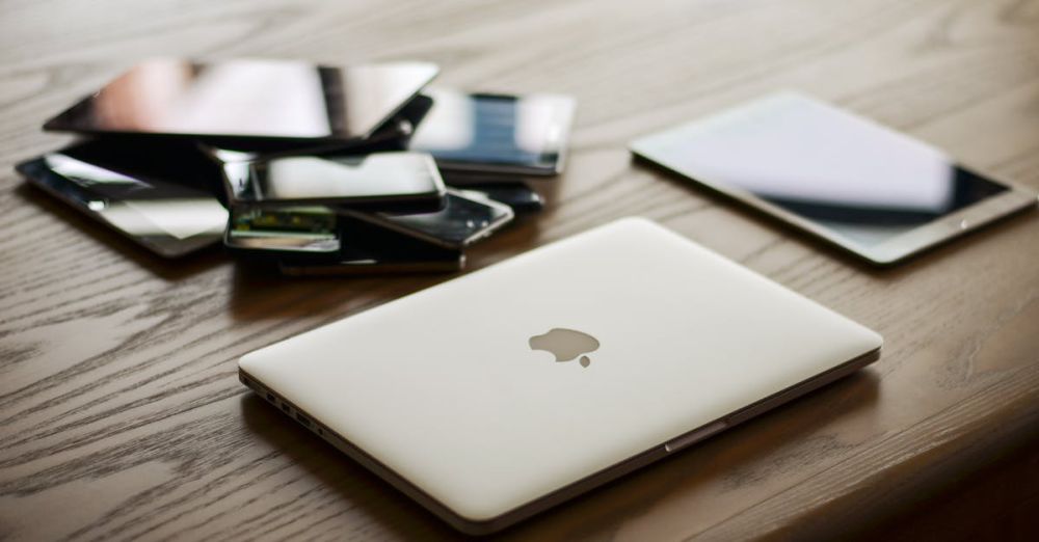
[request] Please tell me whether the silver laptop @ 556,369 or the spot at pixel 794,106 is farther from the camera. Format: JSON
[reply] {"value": "spot at pixel 794,106"}
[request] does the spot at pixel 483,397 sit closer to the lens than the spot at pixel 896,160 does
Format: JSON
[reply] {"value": true}
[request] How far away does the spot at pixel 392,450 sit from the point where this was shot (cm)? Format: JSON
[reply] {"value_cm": 95.0}
